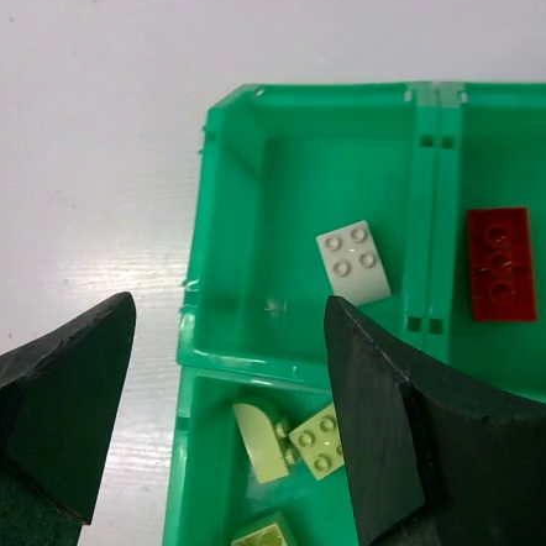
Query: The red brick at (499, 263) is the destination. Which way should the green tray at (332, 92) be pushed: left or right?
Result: Right
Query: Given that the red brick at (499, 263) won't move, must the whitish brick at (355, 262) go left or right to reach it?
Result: Right
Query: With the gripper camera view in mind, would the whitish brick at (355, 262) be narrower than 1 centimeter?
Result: Nope
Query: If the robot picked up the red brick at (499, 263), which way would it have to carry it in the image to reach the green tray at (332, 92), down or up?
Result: Up
